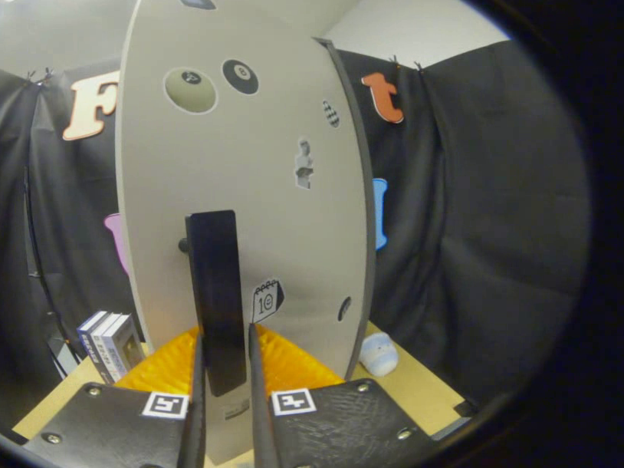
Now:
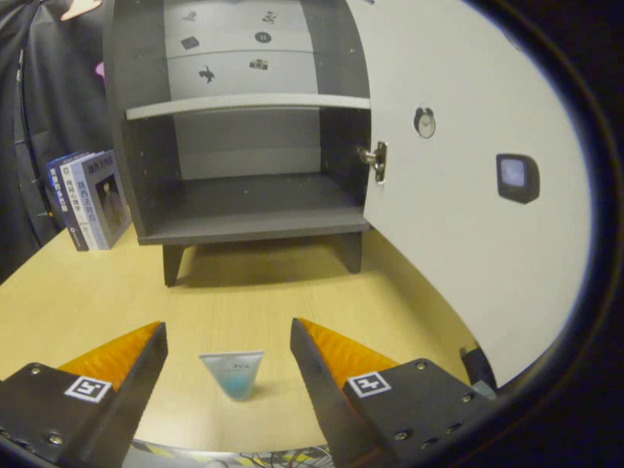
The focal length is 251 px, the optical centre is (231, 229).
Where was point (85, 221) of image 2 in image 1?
[114, 370]
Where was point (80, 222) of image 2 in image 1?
[110, 370]
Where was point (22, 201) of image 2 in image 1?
[39, 327]
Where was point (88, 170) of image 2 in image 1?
[116, 339]
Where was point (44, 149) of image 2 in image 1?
[58, 290]
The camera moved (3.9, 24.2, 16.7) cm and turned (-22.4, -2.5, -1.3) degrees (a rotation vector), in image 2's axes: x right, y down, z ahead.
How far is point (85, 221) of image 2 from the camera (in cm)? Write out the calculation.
Same point in image 1: (114, 370)
Lens distortion: too large to triangulate
Estimated depth ≈ 54.3 cm
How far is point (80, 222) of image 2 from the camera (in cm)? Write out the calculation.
Same point in image 1: (110, 370)
Lens distortion: too large to triangulate
Estimated depth ≈ 54.2 cm
